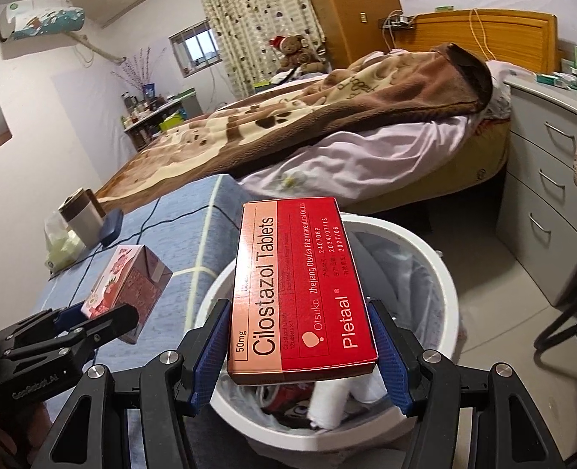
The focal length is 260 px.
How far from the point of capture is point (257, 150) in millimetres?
629

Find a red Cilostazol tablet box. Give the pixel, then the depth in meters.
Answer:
[301, 290], 0.118 meters

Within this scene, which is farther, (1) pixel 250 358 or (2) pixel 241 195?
(2) pixel 241 195

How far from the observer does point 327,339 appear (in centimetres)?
10.0

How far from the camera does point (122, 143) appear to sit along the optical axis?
2.117 meters

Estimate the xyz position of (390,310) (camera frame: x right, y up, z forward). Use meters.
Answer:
(0.128, -0.095, 0.304)

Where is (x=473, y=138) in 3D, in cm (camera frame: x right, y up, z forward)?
(50.6, 27.0, 55.8)

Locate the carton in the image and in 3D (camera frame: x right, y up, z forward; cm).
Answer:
[128,290], at (-11.3, -3.9, 15.8)

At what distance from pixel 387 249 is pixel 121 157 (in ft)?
8.541

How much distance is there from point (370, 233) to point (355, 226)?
0.019 m

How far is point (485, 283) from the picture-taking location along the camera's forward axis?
0.647 metres

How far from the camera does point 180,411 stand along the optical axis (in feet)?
0.201

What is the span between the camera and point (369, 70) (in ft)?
2.692

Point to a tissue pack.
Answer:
(61,243)

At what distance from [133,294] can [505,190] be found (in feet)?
3.121

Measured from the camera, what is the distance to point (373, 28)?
4.789ft

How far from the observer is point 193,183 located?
1.834 ft

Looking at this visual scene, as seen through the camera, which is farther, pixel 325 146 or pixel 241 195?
pixel 325 146

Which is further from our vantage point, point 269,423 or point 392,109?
point 392,109

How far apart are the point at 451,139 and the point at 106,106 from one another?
274.7cm
